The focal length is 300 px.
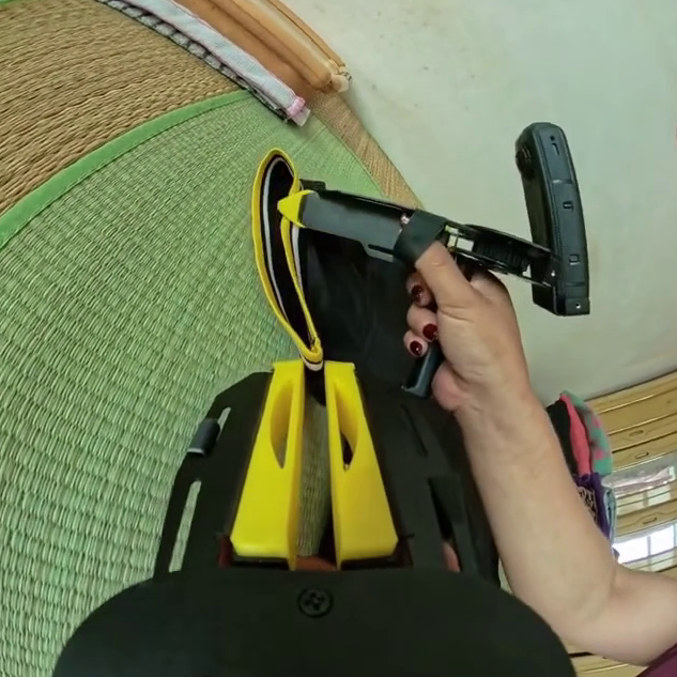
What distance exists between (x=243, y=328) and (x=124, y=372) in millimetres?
115

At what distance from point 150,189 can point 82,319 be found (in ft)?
0.453

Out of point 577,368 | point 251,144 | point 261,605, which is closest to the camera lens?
point 261,605

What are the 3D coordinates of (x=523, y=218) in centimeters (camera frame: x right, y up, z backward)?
(81.2, 54.0, -114.6)

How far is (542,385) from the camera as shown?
6.954 feet

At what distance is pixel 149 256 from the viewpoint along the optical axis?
0.656 feet

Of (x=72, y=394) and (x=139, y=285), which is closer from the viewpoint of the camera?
(x=72, y=394)

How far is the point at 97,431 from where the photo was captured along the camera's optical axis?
133mm

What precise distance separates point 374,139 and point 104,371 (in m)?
1.199

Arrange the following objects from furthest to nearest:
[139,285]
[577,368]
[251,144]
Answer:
1. [577,368]
2. [251,144]
3. [139,285]

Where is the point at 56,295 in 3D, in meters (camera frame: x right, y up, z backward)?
(-0.172, 0.033, -0.134)

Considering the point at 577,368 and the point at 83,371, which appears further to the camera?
the point at 577,368

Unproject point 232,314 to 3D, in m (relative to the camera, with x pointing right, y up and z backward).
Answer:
(-0.091, 0.022, -0.252)

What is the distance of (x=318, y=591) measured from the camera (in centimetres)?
4.4

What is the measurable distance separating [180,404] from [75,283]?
0.360 feet

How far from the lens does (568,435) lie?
5.272ft

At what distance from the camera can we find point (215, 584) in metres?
0.042

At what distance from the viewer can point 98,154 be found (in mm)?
179

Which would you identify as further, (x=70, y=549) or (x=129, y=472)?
(x=129, y=472)

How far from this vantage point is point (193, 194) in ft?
0.841

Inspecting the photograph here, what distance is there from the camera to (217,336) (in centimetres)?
23.1

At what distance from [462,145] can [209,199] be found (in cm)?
109.2

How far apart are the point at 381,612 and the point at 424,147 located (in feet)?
4.201
